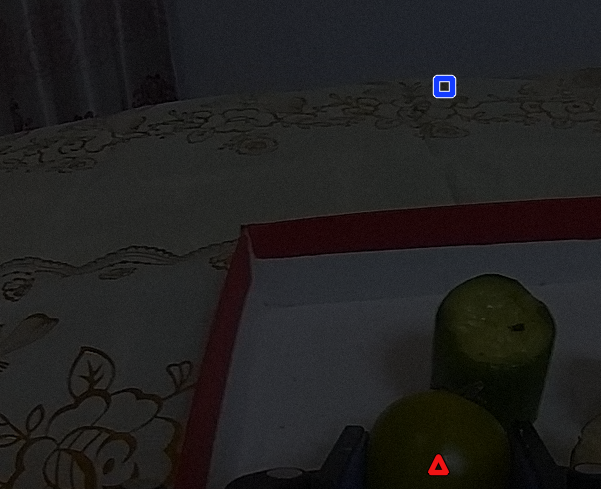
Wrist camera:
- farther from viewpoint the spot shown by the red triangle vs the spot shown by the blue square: the spot shown by the blue square
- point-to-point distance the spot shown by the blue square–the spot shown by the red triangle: 17 inches
